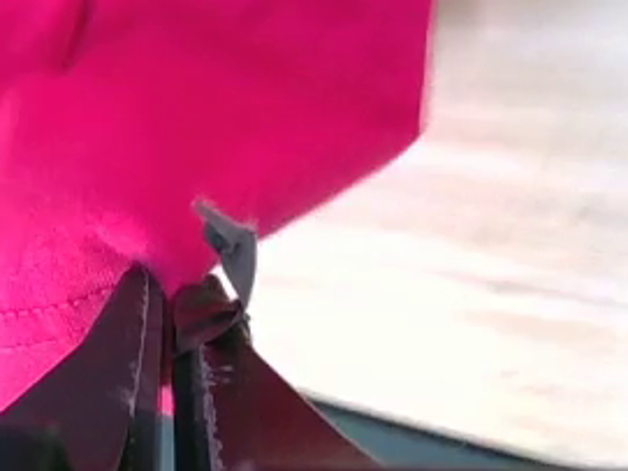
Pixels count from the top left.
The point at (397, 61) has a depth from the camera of 22.7 cm.
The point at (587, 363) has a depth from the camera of 26.7 cm.
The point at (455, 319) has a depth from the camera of 27.9 cm.
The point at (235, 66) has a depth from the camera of 22.3 cm.
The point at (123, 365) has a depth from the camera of 9.9 cm.
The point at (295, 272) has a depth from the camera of 29.9 cm.
